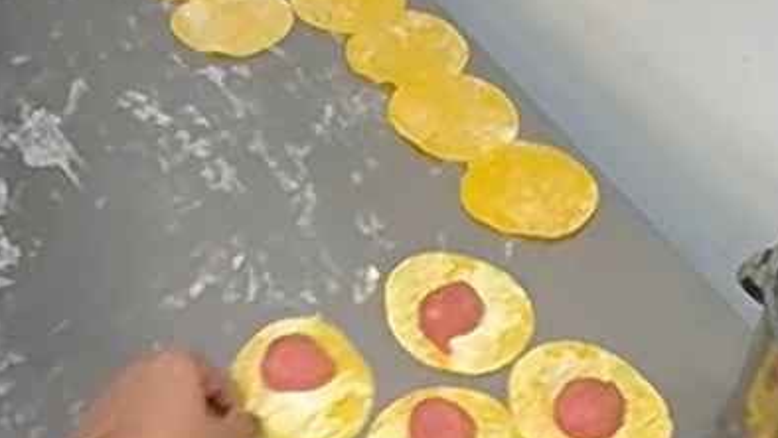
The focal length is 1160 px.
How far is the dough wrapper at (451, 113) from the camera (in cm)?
80.9
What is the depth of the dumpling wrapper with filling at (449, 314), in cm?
69.6
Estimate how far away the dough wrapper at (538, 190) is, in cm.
76.8
